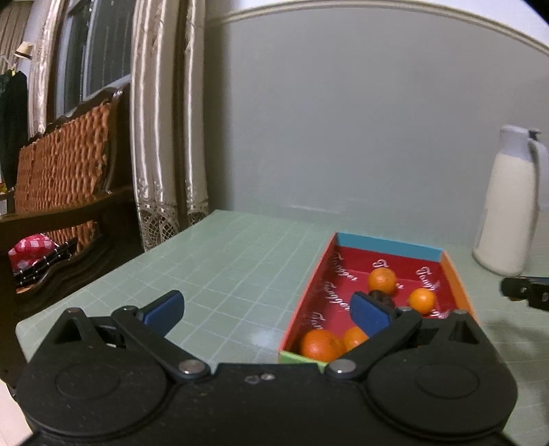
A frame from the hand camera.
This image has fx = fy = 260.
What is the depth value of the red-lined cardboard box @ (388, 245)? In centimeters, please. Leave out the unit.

33.3

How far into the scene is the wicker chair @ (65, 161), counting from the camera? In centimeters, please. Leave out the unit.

71.7

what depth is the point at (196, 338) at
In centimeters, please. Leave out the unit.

24.0

